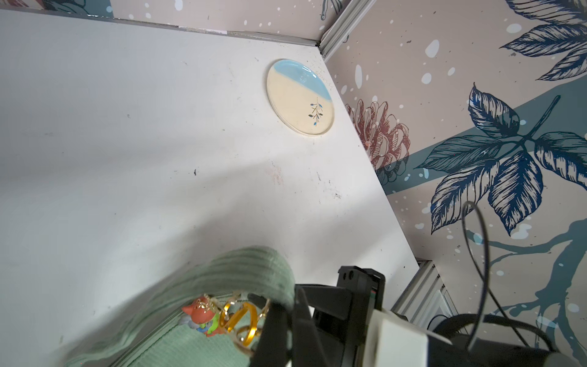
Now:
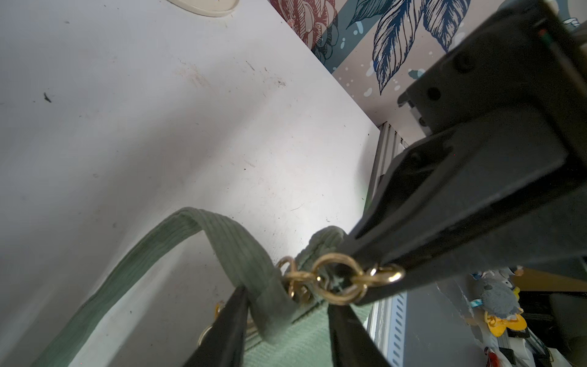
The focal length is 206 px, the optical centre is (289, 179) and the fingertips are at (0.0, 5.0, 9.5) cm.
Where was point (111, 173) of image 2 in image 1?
[201, 228]
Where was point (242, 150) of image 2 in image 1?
[286, 242]
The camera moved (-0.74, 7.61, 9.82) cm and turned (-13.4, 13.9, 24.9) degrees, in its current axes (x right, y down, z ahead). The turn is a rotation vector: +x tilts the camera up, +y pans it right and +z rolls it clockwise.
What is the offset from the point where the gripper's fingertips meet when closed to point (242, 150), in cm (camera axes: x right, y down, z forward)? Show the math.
In image 1: (286, 242)
Lens distortion: small, but non-square pixels can throw off triangulation
Estimated depth ~ 30.8 cm
Right of the camera ~ -7.0 cm
Down from the camera ~ -4.0 cm
From the fingertips = (right, down, depth) - fingertips = (-7.0, -4.0, 30.8) - (0.0, 5.0, 9.5) = (-7.0, -9.0, 21.3) cm
Between the fingers? no
